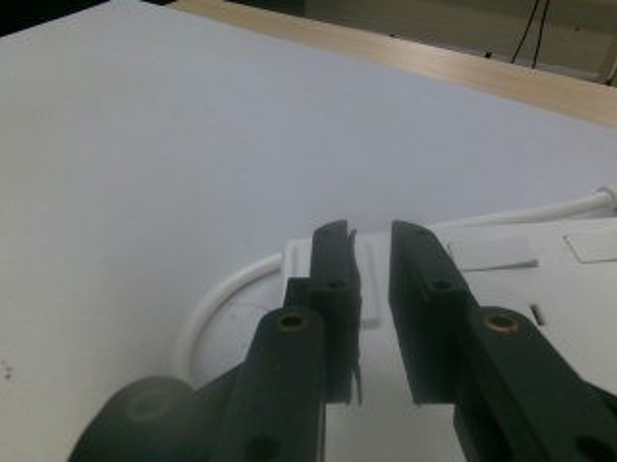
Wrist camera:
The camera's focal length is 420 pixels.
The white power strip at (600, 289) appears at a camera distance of 13 centimetres.
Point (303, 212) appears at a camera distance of 21 centimetres.
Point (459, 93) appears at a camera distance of 28 centimetres.
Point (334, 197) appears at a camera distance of 22 centimetres.
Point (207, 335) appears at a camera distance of 16 centimetres.
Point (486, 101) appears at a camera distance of 27 centimetres.
